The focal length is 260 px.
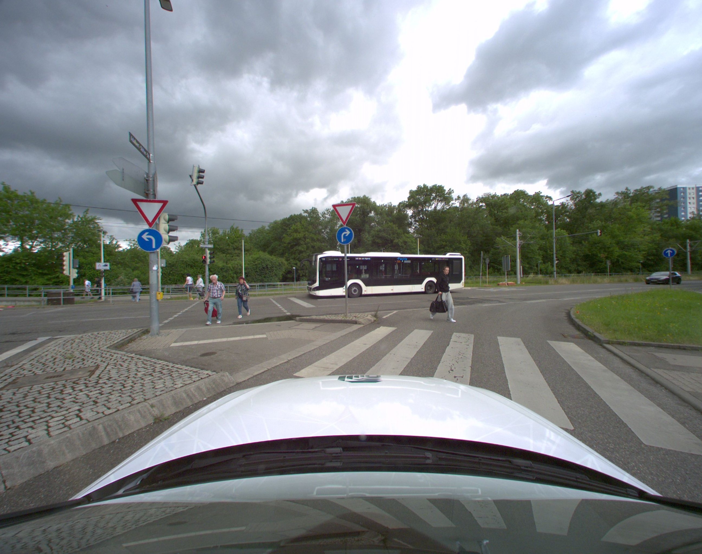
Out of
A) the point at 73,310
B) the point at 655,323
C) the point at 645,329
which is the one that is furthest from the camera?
the point at 73,310

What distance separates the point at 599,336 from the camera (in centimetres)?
571

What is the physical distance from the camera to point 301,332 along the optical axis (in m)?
6.99

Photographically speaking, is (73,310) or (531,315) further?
(73,310)

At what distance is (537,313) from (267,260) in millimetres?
34758

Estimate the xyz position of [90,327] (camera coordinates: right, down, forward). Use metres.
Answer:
(-8.22, 1.60, 8.13)

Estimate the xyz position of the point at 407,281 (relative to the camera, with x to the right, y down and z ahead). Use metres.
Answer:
(3.63, 0.44, 18.65)

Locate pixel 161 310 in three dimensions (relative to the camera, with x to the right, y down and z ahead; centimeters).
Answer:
(-904, 161, 1222)

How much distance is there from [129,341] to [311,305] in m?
7.77

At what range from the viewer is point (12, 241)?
28.2 metres

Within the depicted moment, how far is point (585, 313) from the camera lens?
8464mm

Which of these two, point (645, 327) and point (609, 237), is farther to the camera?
point (609, 237)

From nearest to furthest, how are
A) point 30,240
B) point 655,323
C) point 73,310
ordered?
point 655,323 < point 73,310 < point 30,240

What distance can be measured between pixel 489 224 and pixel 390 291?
55192mm

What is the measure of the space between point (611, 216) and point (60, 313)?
103116 millimetres

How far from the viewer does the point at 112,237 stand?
33.0m

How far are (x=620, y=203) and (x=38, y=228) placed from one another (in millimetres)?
109266

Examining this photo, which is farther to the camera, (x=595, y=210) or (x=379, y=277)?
(x=595, y=210)

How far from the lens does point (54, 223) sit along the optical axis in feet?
89.1

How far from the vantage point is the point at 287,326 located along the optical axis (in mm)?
7904

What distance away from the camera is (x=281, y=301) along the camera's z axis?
50.3 ft

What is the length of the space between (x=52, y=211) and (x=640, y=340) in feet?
153

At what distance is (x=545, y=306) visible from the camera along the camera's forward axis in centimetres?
1141
